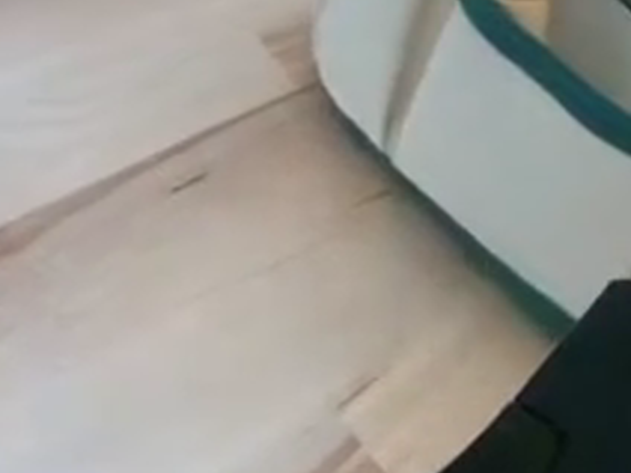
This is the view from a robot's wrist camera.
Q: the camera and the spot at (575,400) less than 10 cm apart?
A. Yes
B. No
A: A
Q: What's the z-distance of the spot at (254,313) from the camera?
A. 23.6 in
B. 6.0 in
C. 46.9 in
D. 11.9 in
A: D
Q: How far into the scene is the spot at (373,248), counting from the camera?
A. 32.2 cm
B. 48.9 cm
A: A
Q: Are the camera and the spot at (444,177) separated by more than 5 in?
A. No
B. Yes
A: B
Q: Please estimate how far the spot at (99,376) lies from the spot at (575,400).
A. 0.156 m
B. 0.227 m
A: B
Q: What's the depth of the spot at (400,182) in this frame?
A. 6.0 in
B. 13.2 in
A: B
